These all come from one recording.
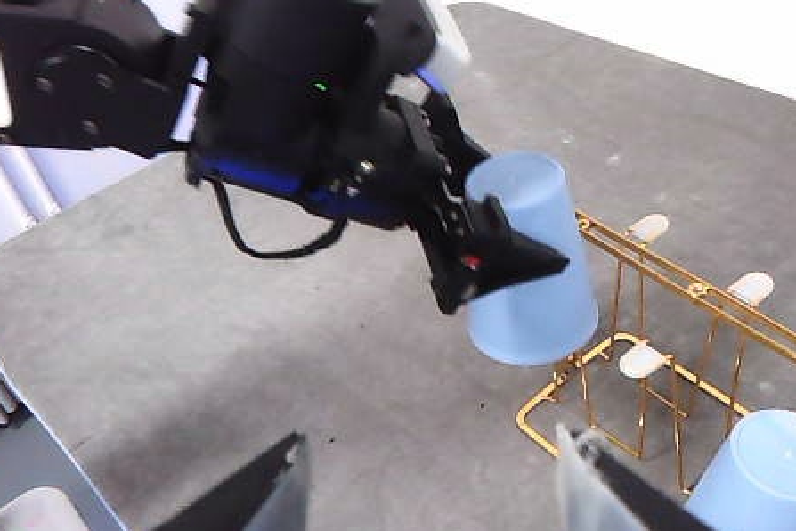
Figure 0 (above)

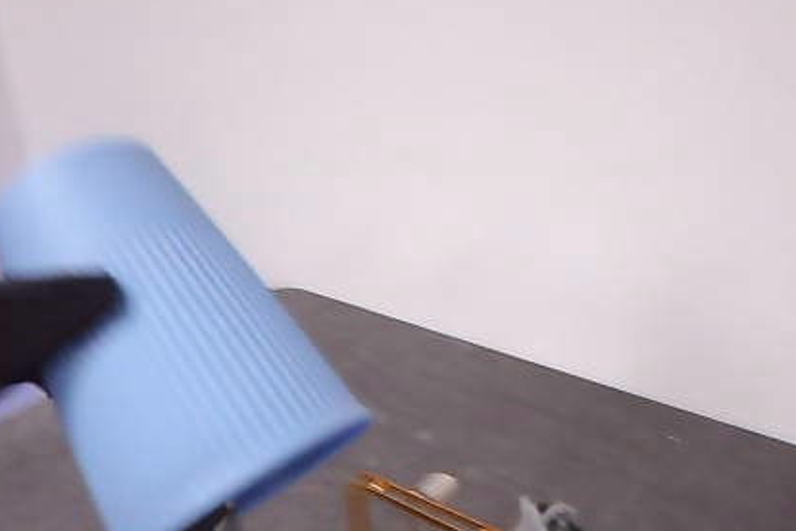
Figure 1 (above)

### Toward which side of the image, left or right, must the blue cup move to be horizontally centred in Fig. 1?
Right

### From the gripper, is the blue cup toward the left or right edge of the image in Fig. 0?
Right

